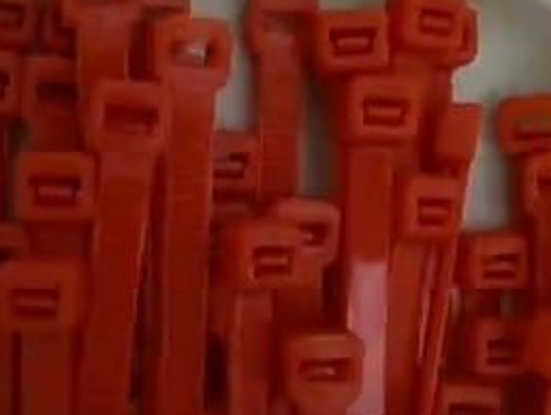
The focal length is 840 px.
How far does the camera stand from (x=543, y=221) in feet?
0.390

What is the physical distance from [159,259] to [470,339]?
1.74 inches

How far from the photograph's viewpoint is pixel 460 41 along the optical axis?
0.113 m

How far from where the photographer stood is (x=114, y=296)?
0.095 metres

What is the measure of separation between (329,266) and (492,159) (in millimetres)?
31

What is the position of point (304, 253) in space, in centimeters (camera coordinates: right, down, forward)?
(0.3, 0.6, 10.5)

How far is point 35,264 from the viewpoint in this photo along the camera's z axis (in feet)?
0.300

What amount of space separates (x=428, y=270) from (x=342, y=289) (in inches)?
0.52

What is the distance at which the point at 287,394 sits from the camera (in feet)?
0.333

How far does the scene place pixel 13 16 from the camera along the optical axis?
9.8 cm

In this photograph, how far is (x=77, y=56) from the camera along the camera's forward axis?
9.8cm

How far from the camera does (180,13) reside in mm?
102

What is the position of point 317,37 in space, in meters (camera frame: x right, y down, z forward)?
(0.005, -0.022, 0.108)

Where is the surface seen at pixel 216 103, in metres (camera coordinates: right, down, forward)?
(-0.008, -0.013, 0.109)

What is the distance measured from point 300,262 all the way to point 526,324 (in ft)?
0.111

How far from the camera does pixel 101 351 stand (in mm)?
95

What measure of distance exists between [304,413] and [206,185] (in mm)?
30

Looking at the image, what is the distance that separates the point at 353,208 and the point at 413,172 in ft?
0.035
